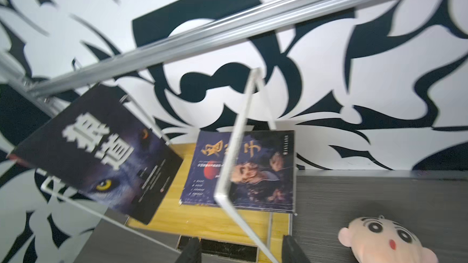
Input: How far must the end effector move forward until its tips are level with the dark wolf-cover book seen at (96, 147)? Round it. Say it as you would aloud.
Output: Twenty centimetres.
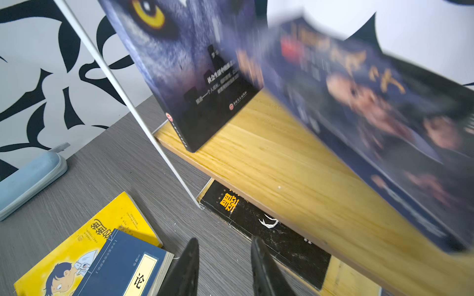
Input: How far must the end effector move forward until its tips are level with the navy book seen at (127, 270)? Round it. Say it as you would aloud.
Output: Ten centimetres.
